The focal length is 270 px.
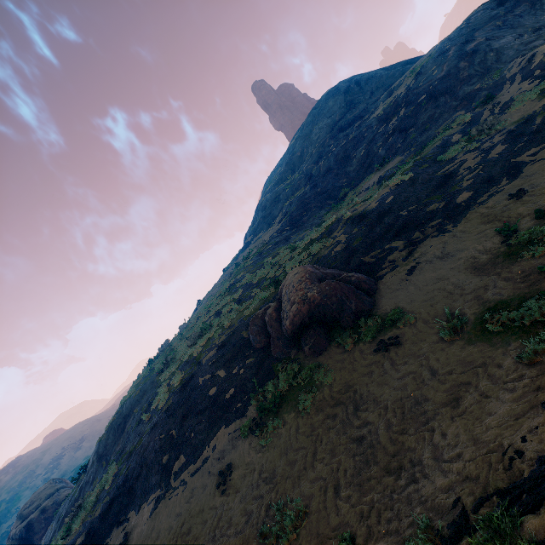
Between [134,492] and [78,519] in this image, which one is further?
[78,519]

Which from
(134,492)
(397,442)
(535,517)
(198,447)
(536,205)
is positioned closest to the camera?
(535,517)

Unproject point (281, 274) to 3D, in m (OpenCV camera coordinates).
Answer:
(0.56, 0.13, 17.11)

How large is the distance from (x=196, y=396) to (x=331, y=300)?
7.72m

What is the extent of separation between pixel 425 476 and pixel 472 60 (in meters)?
26.5

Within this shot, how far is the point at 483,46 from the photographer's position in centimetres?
1941

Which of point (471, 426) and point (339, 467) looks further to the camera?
point (339, 467)

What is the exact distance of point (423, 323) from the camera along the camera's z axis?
23.3 feet

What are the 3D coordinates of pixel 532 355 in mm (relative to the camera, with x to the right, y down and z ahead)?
(3569, 1139, 3738)

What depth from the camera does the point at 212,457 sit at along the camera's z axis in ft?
30.8

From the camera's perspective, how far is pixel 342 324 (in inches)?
377

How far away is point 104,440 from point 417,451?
68.0 feet

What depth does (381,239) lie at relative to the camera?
12.3 m

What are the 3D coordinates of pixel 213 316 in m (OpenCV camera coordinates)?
(-4.23, 3.13, 19.47)

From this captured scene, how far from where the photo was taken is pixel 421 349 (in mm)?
6328

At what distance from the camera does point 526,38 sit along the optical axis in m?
17.4

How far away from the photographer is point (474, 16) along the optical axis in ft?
75.9

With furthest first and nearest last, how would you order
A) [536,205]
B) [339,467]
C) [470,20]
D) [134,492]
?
[470,20], [134,492], [536,205], [339,467]

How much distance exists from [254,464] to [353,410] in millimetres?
3431

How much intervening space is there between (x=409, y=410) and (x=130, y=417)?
1774cm

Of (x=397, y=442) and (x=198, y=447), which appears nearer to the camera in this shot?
(x=397, y=442)

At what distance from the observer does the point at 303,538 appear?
14.3 ft

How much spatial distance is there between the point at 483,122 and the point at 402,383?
1621 centimetres
